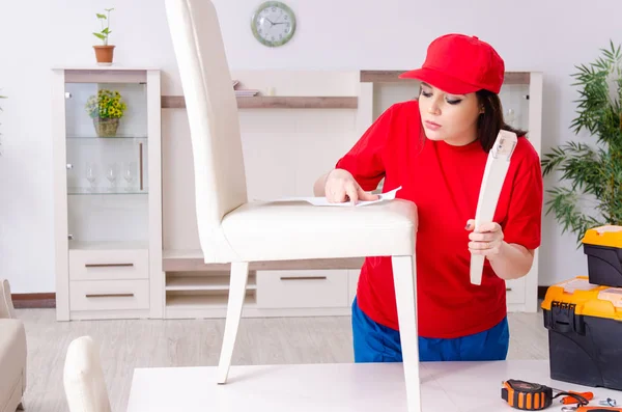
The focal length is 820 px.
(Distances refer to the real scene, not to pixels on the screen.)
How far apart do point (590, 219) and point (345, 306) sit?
1694mm

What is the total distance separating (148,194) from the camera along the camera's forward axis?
479cm

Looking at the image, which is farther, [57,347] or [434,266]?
[57,347]

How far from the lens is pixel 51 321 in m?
4.72

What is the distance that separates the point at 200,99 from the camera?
1.44m

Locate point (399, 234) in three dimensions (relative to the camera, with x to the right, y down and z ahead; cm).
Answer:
(15, 5, 142)

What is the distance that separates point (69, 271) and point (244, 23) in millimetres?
1821

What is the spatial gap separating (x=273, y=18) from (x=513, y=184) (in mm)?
3496

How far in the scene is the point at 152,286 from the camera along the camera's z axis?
4781 millimetres

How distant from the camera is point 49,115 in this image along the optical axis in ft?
16.3

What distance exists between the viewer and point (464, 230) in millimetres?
1817

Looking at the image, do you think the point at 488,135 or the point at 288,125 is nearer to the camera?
the point at 488,135

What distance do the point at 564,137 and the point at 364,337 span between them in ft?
12.0

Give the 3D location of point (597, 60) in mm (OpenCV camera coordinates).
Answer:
(1773, -898, 5051)

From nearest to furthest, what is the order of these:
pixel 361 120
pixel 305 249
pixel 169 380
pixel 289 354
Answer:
1. pixel 305 249
2. pixel 169 380
3. pixel 289 354
4. pixel 361 120

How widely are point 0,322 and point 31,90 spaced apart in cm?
215

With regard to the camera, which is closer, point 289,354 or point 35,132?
point 289,354

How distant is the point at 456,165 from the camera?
184 centimetres

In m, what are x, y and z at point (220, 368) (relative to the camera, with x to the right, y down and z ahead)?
(-0.19, 0.34, 1.70)

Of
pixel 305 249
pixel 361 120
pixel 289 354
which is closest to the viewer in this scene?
pixel 305 249

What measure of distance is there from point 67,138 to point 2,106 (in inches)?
21.0

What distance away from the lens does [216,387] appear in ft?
5.52

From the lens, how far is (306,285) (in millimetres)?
4859
